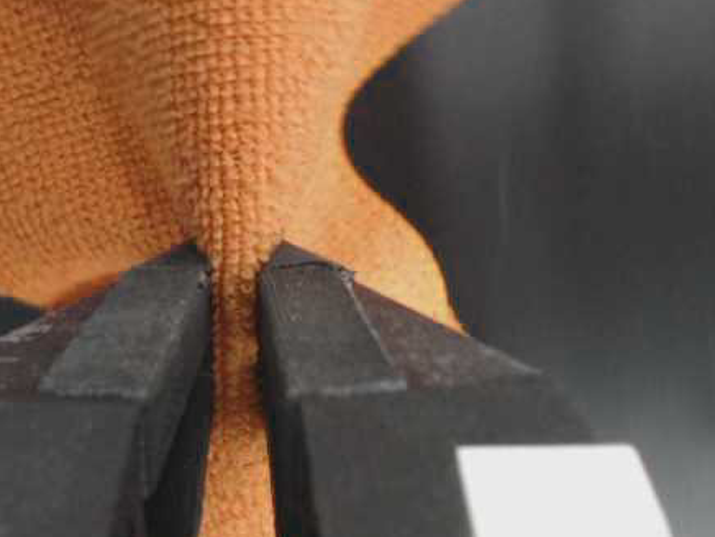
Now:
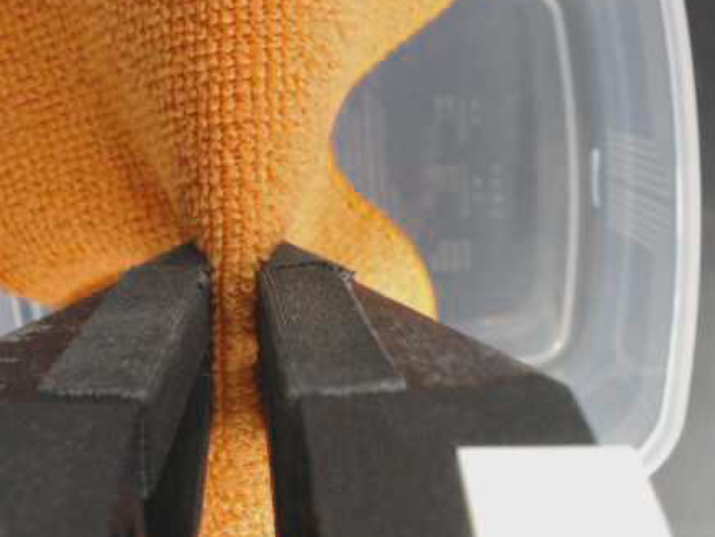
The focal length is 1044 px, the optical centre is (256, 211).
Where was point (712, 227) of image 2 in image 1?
out of view
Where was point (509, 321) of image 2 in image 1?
out of view
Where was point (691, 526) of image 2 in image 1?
out of view
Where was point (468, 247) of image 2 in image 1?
out of view
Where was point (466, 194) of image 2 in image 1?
out of view
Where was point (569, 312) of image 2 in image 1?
out of view
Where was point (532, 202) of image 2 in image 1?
out of view
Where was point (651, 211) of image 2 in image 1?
out of view
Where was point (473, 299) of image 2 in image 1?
out of view
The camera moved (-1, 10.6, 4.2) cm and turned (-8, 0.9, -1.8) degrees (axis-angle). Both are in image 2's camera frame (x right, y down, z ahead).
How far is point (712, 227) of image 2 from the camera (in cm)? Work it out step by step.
Same point in image 1: out of view, so can't triangulate
Depth: about 33.3 cm
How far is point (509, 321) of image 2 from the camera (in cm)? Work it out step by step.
Same point in image 1: out of view, so can't triangulate
Depth: about 32.9 cm
